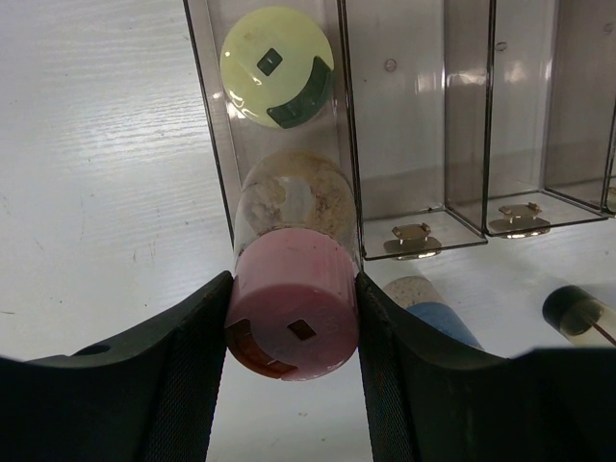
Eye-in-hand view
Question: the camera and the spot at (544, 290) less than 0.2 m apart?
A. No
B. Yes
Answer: A

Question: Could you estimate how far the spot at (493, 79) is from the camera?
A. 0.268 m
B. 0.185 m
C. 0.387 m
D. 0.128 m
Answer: A

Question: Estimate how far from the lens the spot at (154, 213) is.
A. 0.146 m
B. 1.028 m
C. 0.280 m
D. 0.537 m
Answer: C

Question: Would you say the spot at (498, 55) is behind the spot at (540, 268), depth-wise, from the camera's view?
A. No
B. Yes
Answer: A

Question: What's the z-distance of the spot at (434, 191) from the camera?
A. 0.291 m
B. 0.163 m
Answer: A

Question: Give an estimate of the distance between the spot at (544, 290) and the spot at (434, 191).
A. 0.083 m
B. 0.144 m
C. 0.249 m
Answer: B

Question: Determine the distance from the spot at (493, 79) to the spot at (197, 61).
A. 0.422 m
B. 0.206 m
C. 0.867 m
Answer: B

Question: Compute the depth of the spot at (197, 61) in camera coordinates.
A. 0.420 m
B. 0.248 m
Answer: B

